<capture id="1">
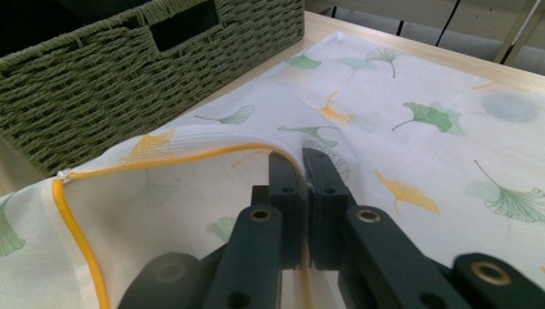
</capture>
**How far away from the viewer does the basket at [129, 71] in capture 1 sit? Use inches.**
11 in

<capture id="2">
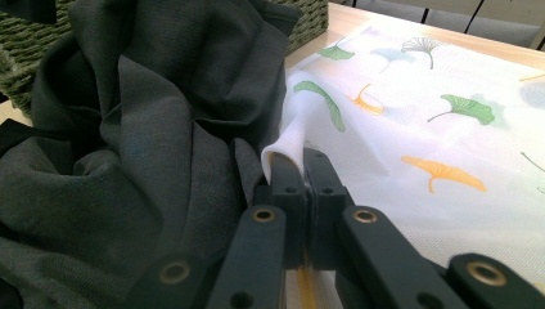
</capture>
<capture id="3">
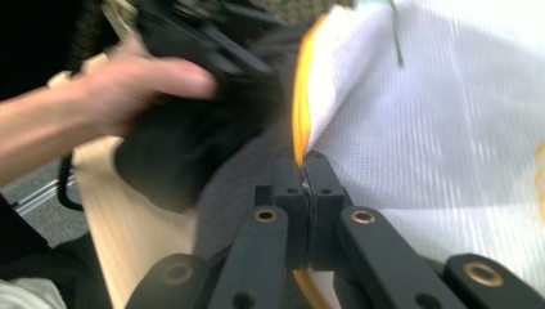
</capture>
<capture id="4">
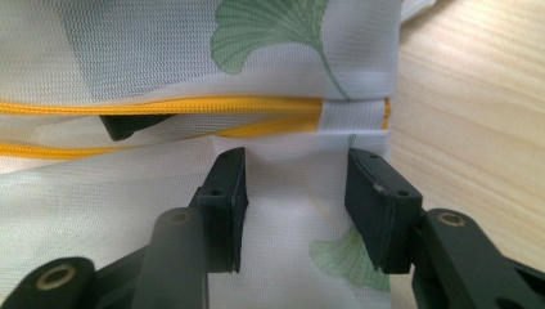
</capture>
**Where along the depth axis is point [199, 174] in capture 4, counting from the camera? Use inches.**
5 in

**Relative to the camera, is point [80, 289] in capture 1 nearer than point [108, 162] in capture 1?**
no

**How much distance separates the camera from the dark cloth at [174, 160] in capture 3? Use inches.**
8 in

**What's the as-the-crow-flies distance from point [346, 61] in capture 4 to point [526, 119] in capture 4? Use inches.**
4 in

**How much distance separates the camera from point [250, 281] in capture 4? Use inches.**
4 in

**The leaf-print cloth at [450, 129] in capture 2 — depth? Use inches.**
10 in

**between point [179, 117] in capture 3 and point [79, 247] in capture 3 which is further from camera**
point [79, 247] in capture 3

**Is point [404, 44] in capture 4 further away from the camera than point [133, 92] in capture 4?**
yes

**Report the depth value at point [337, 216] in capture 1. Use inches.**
3 in

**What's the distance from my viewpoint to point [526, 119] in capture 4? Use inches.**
5 in

